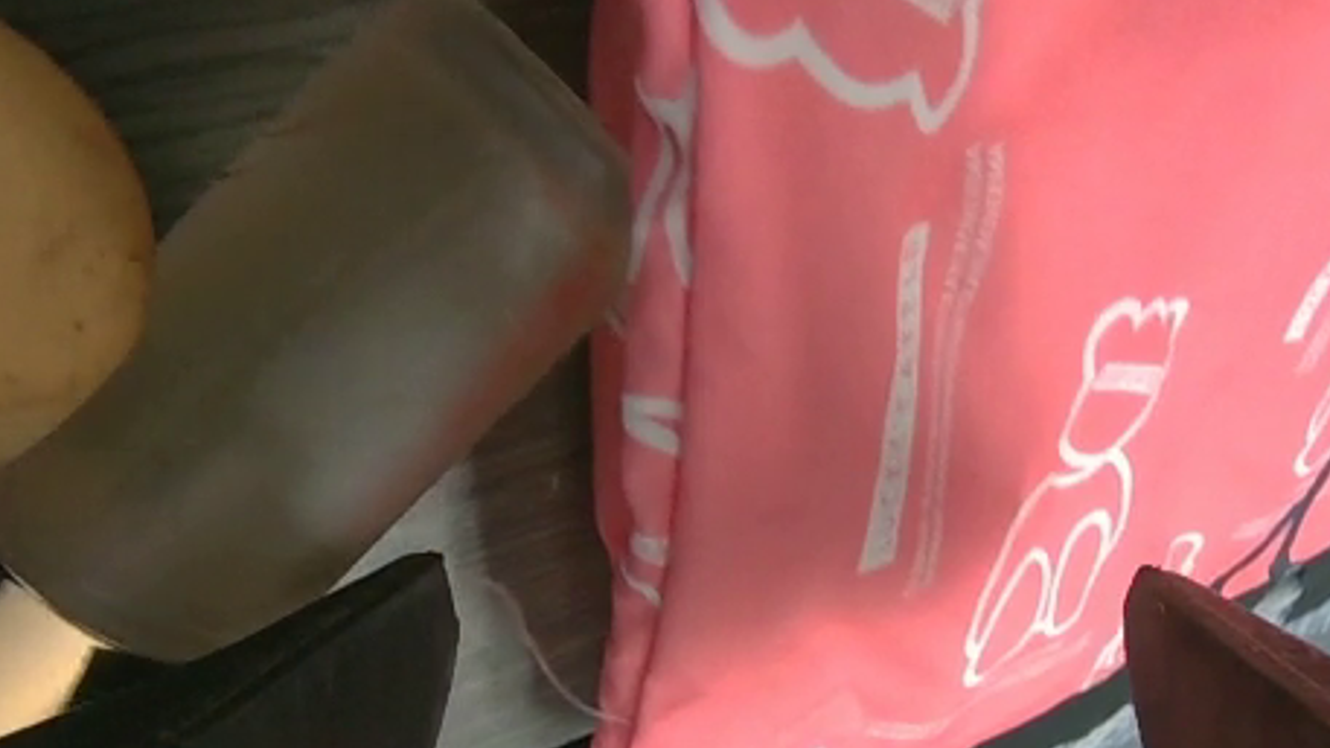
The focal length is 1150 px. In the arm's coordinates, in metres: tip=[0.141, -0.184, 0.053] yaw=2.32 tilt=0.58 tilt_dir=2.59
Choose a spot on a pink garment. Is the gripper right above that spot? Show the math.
Pink garment: pixel (1183, 158)
Going straight down, the gripper lands at: (786, 583)
Error right in the picture ≈ 0.051 m
Error up in the picture ≈ 0.050 m
Picture right, in the arm's axes = (cos(yaw), sin(yaw)) = (cos(2.32), sin(2.32)) = (-0.681, 0.732)
Picture up, in the arm's axes = (-sin(yaw), cos(yaw)) = (-0.732, -0.681)
Move = error right × picture right + error up × picture up = 0.051 × (-0.681, 0.732) + 0.050 × (-0.732, -0.681) = (-0.071, 0.003) m
Target = tip + move = (0.141, -0.184) + (-0.071, 0.003) = (0.070, -0.181) m
Distance to move = √((-0.071)² + 0.003²) = 0.071 m
Lined up (within 0.02 m)? 0.071 ≥ 0.02, so no
